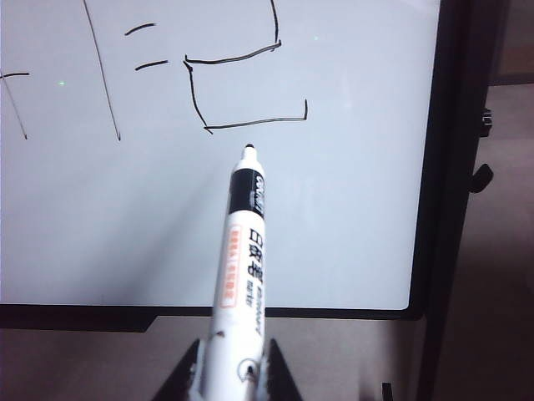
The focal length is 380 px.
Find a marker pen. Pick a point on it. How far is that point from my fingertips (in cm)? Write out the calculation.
Where the fingertips would meet: pixel (236, 347), depth ~ 9.6 cm
Marker pen: pixel (234, 350), depth ~ 9.2 cm
Forward = object depth - fingertip depth = 9.2 - 9.6 = -0.4 cm
Right of the fingertips ~ 0.0 cm
Down from the fingertips ~ -0.1 cm
Straight-line distance = sqrt(forward**2 + right**2 + down**2) = sqrt((-0.4)**2 + 0.0**2 + (-0.1)**2) = 0.4 cm
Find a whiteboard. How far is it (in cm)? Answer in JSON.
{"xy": [112, 221], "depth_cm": 41.7}
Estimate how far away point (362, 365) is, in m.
1.142
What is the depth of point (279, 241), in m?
0.405
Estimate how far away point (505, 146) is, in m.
2.091
